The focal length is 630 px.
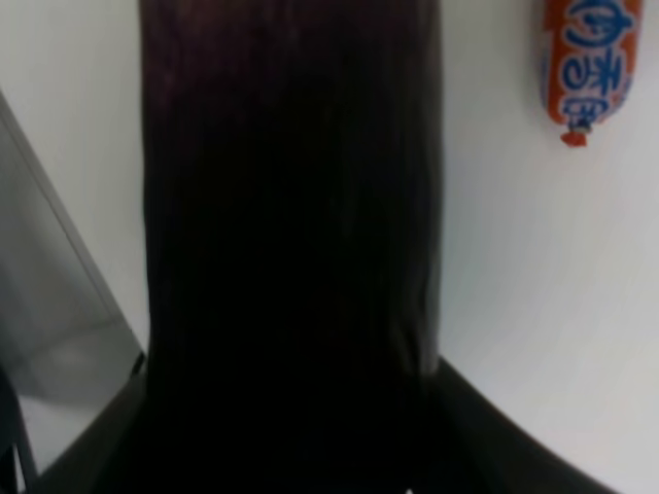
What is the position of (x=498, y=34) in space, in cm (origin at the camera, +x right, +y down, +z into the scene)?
(5.4, -7.5, 21.1)

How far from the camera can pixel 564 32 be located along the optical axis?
192 millimetres

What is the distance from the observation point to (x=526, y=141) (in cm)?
21.9

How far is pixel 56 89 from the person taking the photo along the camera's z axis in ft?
0.760

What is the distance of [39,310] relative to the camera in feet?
1.428

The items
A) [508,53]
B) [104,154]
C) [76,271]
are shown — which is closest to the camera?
[508,53]

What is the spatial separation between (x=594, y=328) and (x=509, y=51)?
0.103 metres

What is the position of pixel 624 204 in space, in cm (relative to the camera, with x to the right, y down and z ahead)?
(10.0, -1.9, 22.0)

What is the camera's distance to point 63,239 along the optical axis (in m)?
0.419

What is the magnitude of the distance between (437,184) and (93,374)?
32.2 cm

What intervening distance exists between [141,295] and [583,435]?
0.583 ft

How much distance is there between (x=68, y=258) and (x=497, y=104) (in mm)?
315

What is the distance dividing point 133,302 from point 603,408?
0.604 ft

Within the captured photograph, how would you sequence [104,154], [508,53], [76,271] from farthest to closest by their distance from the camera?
[76,271] > [104,154] > [508,53]

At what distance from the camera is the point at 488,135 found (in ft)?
0.720

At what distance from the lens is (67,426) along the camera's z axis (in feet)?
1.514

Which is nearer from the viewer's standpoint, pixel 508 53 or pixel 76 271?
pixel 508 53

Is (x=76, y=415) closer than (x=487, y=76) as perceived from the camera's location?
No

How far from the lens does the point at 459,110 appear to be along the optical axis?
0.218 meters

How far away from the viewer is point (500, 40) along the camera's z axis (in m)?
0.211

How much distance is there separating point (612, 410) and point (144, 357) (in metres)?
0.181

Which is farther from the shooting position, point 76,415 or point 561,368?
point 76,415

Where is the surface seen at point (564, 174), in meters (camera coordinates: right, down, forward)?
(0.079, -0.030, 0.220)
